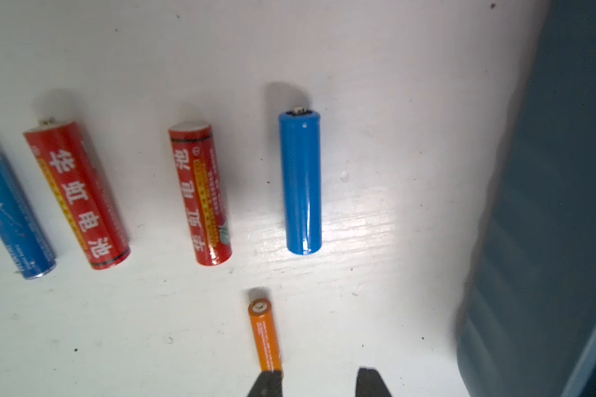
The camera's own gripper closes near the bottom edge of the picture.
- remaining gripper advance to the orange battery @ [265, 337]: 3.8 centimeters.
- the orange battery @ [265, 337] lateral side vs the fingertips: Left.
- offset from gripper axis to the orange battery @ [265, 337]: Left 2.5 centimeters / down 2.4 centimeters.
